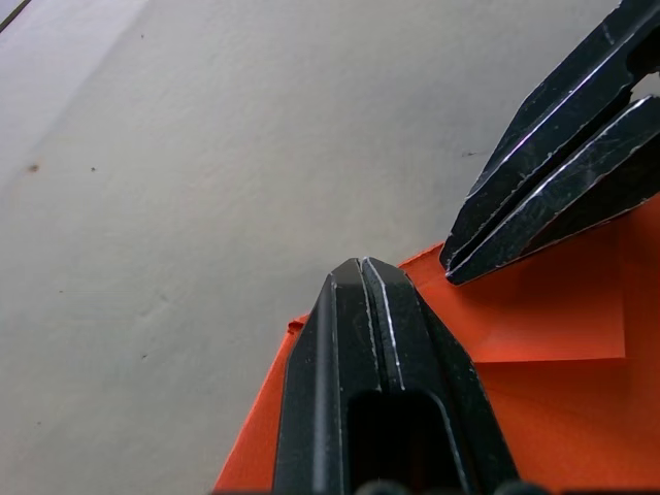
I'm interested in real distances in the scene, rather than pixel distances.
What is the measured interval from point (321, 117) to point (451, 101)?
43 mm

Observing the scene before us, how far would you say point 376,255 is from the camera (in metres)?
0.111

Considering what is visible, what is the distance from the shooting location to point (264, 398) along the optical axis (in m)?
0.095

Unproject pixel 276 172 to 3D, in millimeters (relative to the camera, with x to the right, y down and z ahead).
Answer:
(-17, -23, 126)

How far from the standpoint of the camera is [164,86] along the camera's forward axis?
14.7 centimetres

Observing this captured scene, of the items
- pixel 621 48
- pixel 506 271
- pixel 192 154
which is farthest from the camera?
pixel 192 154

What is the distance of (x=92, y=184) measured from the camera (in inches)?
5.17

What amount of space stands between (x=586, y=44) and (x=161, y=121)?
0.413 ft

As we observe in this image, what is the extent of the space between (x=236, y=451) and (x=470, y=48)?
14.3cm

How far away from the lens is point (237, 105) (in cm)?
14.0

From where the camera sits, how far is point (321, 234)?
115mm

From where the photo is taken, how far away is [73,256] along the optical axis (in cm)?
11.9

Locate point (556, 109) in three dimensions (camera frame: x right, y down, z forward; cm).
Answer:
(4.7, -2.8, 8.4)

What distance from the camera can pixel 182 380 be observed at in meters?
0.100

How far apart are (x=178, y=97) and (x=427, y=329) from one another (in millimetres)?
124

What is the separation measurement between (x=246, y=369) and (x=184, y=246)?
0.041m

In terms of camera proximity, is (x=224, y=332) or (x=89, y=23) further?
(x=89, y=23)

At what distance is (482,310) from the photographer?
0.098 meters

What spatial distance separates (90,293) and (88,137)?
60mm

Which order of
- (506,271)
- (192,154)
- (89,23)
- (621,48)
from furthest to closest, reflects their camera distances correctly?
1. (89,23)
2. (192,154)
3. (506,271)
4. (621,48)

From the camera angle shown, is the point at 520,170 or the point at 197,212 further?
the point at 197,212

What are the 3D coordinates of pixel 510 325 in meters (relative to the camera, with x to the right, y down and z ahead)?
(0.042, 0.018, 0.094)

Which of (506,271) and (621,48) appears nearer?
(621,48)
